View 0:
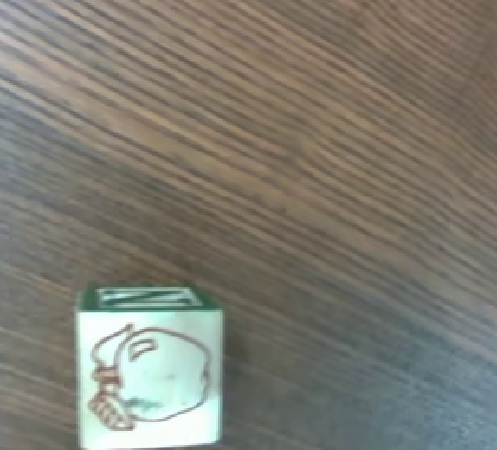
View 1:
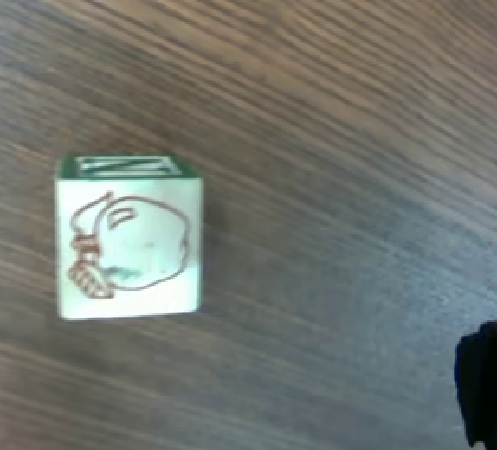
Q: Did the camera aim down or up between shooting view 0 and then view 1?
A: Down
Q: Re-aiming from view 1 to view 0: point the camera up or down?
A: Up
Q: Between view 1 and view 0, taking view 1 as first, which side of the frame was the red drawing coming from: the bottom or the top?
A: The top
